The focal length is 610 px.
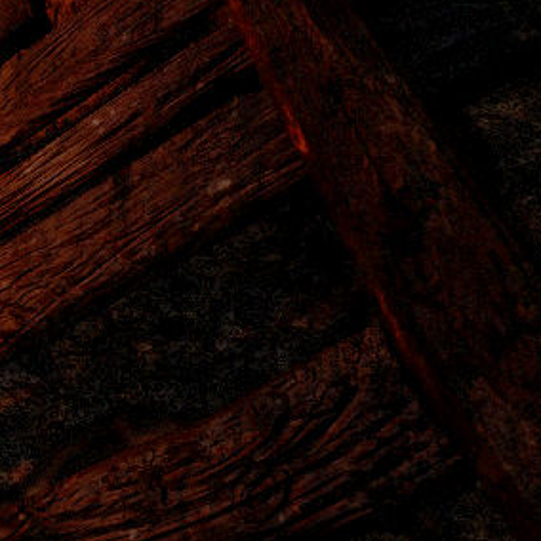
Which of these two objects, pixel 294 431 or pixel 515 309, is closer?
pixel 515 309

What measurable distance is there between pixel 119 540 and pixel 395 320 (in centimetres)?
65

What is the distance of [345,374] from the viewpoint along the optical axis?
1.00 metres

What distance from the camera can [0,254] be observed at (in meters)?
1.31

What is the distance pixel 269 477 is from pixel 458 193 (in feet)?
1.73

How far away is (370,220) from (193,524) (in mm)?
590

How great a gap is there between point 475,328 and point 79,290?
0.80m

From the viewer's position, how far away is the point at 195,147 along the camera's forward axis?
121 cm

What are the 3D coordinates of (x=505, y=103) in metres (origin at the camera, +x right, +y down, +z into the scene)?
(0.53, -0.39, 1.48)

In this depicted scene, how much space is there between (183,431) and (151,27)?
34.6 inches

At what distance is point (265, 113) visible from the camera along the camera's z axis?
1174 mm

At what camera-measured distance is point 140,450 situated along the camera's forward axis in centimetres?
108

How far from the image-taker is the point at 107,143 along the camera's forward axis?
1.30 m

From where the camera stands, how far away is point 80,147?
1318 millimetres

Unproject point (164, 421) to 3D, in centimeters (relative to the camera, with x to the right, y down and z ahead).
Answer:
(-29, 40, 165)

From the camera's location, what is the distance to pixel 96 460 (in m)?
1.65

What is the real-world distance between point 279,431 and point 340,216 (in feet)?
1.31

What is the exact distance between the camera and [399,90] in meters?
0.82

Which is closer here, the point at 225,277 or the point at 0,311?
the point at 0,311

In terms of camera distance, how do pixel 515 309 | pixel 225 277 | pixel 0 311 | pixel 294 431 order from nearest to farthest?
pixel 515 309, pixel 294 431, pixel 0 311, pixel 225 277

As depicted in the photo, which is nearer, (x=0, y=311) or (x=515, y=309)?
(x=515, y=309)

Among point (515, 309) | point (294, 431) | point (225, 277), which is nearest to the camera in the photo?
point (515, 309)

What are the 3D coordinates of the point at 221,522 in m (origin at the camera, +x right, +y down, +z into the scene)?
(-0.08, 0.40, 1.00)
